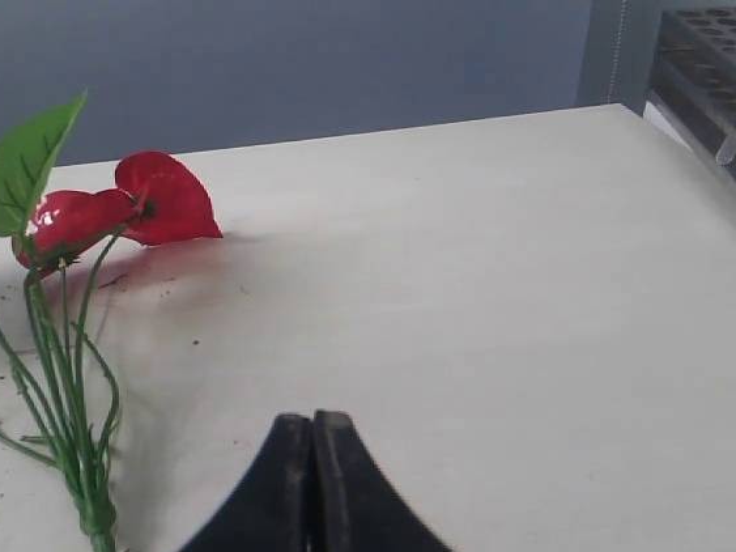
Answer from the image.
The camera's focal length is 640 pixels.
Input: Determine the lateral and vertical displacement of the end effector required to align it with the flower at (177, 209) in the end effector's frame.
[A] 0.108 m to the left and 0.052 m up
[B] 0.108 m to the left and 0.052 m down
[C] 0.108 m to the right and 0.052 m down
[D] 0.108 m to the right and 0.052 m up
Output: [B]
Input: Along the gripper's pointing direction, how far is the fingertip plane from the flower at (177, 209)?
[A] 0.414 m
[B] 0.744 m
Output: [A]
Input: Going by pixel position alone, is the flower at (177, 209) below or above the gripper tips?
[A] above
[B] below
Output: [A]
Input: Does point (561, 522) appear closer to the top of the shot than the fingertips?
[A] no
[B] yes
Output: [A]
